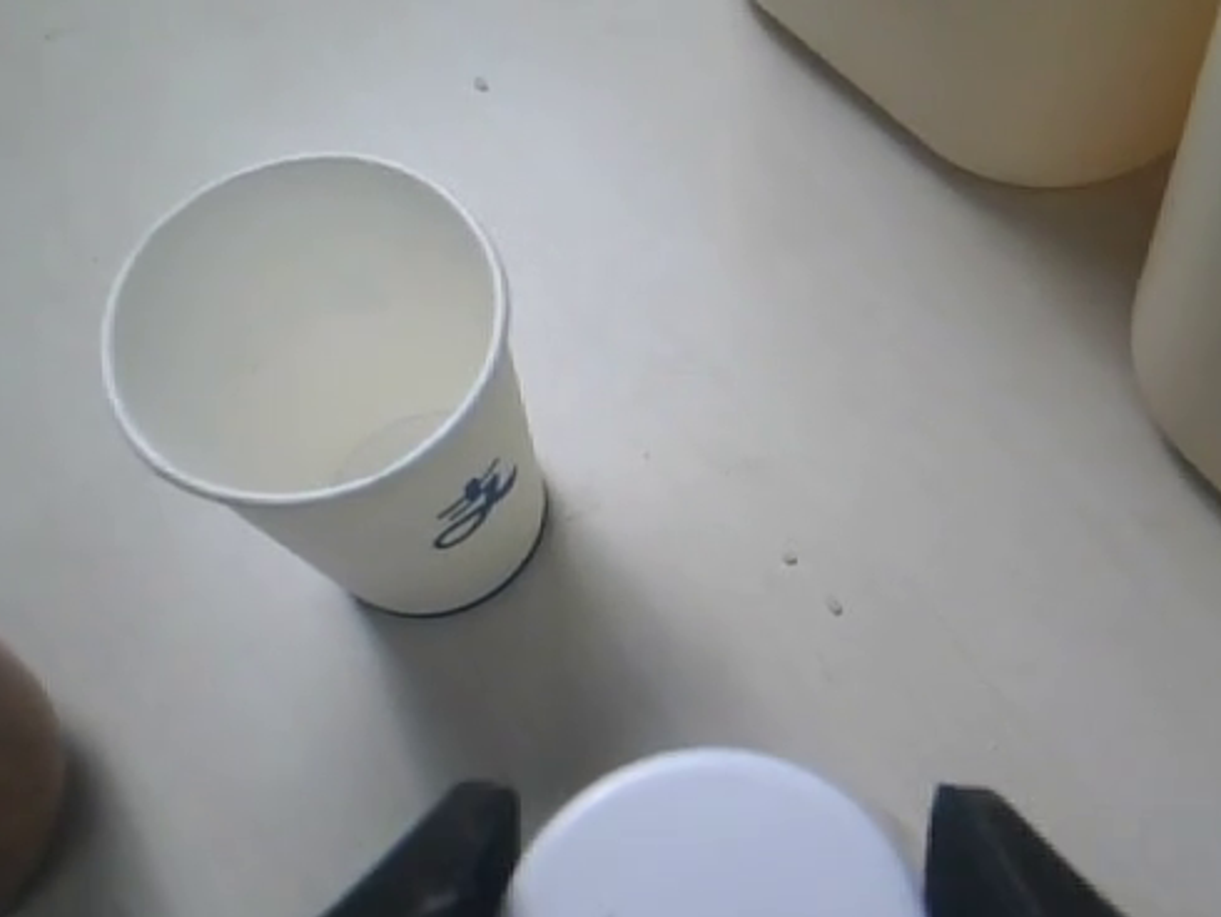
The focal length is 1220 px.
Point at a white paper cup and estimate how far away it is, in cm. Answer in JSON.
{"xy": [317, 377], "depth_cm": 28.3}
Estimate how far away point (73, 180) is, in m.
0.351
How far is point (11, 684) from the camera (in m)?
0.250
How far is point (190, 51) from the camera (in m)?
0.371
